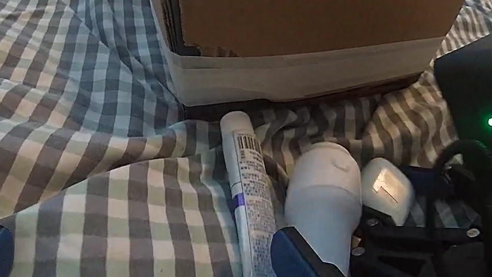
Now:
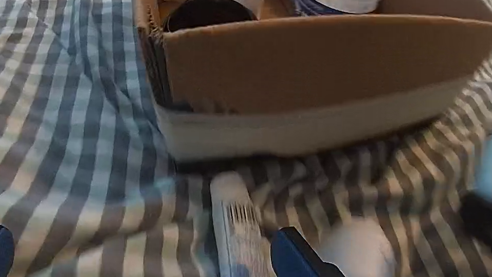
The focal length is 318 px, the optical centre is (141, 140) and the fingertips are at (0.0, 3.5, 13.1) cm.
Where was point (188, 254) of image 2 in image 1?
[199, 180]
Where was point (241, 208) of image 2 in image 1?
[249, 138]
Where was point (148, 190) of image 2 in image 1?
[163, 130]
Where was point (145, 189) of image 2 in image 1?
[160, 130]
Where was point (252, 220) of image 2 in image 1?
[257, 150]
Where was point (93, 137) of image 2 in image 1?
[114, 89]
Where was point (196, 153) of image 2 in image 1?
[202, 98]
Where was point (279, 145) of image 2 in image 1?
[274, 90]
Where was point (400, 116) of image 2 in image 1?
[379, 70]
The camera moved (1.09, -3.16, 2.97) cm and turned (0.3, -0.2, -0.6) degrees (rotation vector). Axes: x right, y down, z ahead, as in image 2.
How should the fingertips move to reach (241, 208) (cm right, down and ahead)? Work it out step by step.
In image 1: (249, 138)
Lens distortion: small
Corrected for the turn = (249, 138) rotated by (-0.3, 0.2, 0.6) degrees = (250, 141)
Parallax in y = 141 - 208 = -67 px
Pixels from centre = 141 - 140 = 1 px
Depth = (focal length · move down - pixels from centre · move ahead) / parallax = (318 · (-3.16) - 1 · 2.97) / (-67) = (-1004.88 - 2.97) / (-67) = -1007.85 / (-67) = 15.0 cm
Right of the camera ≈ 5.0 cm
Down from the camera ≈ 3.4 cm
Offset = (right, down, depth) - fingertips = (5.0, 3.4, 15.0) - (0.0, 3.5, 13.1) = (5.0, -0.1, 1.9) cm
Between the fingers? no
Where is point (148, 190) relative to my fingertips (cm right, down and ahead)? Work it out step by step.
In image 1: (163, 130)
Lens distortion: small
Corrected for the turn = (163, 130) rotated by (-0.3, 0.2, 0.6) degrees = (164, 132)
Parallax in y = 132 - 190 = -58 px
Pixels from centre = 132 - 140 = -8 px
Depth = (focal length · move down - pixels from centre · move ahead) / parallax = (318 · (-3.16) - (-8) · 2.97) / (-58) = (-1004.88 - (-23.76)) / (-58) = -981.12 / (-58) = 16.9 cm
Right of the camera = (x - centre x) · depth / focal length = (148 - 141) · 16.9 / 318 = 0.4 cm
Down from the camera = (y - centre y) · depth / focal length = (190 - 140) · 16.9 / 318 = 2.7 cm
Offset = (right, down, depth) - fingertips = (0.4, 2.7, 16.9) - (0.0, 3.5, 13.1) = (0.4, -0.8, 3.8) cm
Between the fingers? no
